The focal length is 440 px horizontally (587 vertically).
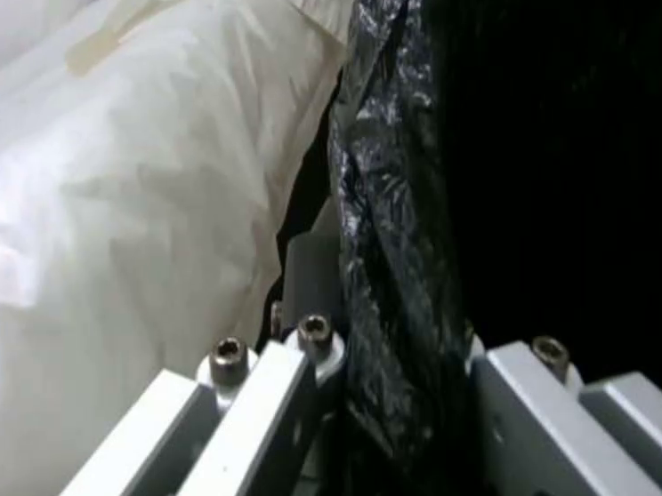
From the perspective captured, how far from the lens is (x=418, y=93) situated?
10.5cm

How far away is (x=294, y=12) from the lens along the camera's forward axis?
2.561ft

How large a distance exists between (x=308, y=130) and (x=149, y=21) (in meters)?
0.31

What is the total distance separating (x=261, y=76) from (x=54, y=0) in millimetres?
1118

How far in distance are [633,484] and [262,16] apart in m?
0.71

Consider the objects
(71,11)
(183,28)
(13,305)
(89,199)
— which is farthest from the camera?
(71,11)

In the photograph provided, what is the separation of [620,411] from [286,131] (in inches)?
23.87

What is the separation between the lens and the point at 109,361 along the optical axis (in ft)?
0.95

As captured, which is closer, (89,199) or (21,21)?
(89,199)

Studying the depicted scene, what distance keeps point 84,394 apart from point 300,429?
239 millimetres

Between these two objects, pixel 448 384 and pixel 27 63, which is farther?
pixel 27 63

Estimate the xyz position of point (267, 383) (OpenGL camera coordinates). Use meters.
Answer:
(-0.012, -0.019, -0.084)

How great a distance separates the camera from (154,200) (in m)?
0.37

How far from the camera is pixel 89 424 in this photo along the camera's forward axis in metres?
0.27

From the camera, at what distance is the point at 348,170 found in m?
0.11

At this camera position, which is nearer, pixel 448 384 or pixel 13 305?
pixel 448 384

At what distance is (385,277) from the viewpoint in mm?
100

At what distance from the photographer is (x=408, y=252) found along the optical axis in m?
0.10

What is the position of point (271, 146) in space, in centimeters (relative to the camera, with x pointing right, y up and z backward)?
(-8.1, 10.4, -58.6)

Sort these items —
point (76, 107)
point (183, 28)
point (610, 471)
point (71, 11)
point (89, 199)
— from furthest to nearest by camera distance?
point (71, 11) > point (183, 28) > point (76, 107) > point (89, 199) > point (610, 471)

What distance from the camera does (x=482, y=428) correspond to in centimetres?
9.3

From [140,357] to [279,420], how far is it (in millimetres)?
273

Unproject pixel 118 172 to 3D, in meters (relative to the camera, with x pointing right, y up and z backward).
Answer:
(-0.174, 0.046, -0.348)
